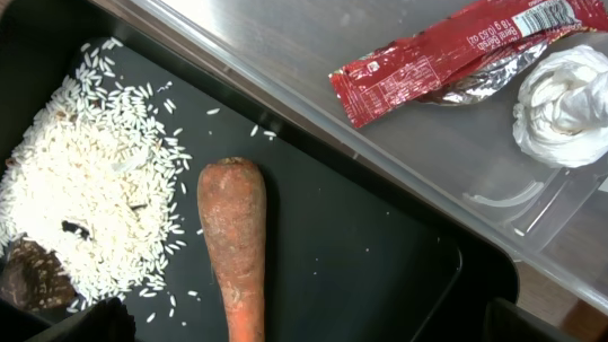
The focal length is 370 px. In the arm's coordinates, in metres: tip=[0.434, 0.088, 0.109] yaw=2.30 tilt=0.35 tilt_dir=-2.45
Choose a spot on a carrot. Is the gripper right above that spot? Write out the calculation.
Carrot: at (230, 190)
Where the gripper would land: (303, 226)
Error right in the image ≈ -0.035 m
Error up in the image ≈ 0.024 m
Image right, in the arm's axes = (cos(yaw), sin(yaw)) = (cos(2.30), sin(2.30)) = (-0.666, 0.746)
Image up, in the arm's axes = (-sin(yaw), cos(yaw)) = (-0.746, -0.666)
Move = error right * image right + error up * image up = -0.035 * (-0.666, 0.746) + 0.024 * (-0.746, -0.666) = (0.005, -0.042) m
Target = tip + move = (0.434, 0.088) + (0.005, -0.042) = (0.439, 0.046) m
Length of the move = sqrt(0.005^2 + (-0.042)^2) = 0.042 m
Lined up (within 0.02 m)? 0.042 >= 0.02, so no
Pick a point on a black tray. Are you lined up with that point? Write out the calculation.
Black tray: at (386, 280)
Where the gripper would land: (303, 226)
Error right in the image ≈ 0.049 m
Error up in the image ≈ -0.033 m
Image right, in the arm's axes = (cos(yaw), sin(yaw)) = (cos(2.30), sin(2.30)) = (-0.666, 0.746)
Image up, in the arm's axes = (-sin(yaw), cos(yaw)) = (-0.746, -0.666)
Move = error right * image right + error up * image up = 0.049 * (-0.666, 0.746) + (-0.033) * (-0.746, -0.666) = (-0.008, 0.059) m
Target = tip + move = (0.434, 0.088) + (-0.008, 0.059) = (0.426, 0.147) m
Length of the move = sqrt((-0.008)^2 + 0.059^2) = 0.060 m
Lined up (within 0.02 m)? 0.060 >= 0.02, so no
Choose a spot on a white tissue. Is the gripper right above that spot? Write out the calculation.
White tissue: at (579, 90)
Where the gripper would land: (303, 226)
Error right in the image ≈ 0.119 m
Error up in the image ≈ 0.070 m
Image right, in the arm's axes = (cos(yaw), sin(yaw)) = (cos(2.30), sin(2.30)) = (-0.666, 0.746)
Image up, in the arm's axes = (-sin(yaw), cos(yaw)) = (-0.746, -0.666)
Move = error right * image right + error up * image up = 0.119 * (-0.666, 0.746) + 0.070 * (-0.746, -0.666) = (-0.131, 0.042) m
Target = tip + move = (0.434, 0.088) + (-0.131, 0.042) = (0.303, 0.130) m
Length of the move = sqrt((-0.131)^2 + 0.042^2) = 0.138 m
Lined up (within 0.02 m)? 0.138 >= 0.02, so no
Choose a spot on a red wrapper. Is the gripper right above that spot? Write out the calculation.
Red wrapper: at (530, 12)
Where the gripper would land: (303, 226)
Error right in the image ≈ 0.106 m
Error up in the image ≈ 0.109 m
Image right, in the arm's axes = (cos(yaw), sin(yaw)) = (cos(2.30), sin(2.30)) = (-0.666, 0.746)
Image up, in the arm's axes = (-sin(yaw), cos(yaw)) = (-0.746, -0.666)
Move = error right * image right + error up * image up = 0.106 * (-0.666, 0.746) + 0.109 * (-0.746, -0.666) = (-0.152, 0.006) m
Target = tip + move = (0.434, 0.088) + (-0.152, 0.006) = (0.282, 0.094) m
Length of the move = sqrt((-0.152)^2 + 0.006^2) = 0.152 m
Lined up (within 0.02 m)? 0.152 >= 0.02, so no
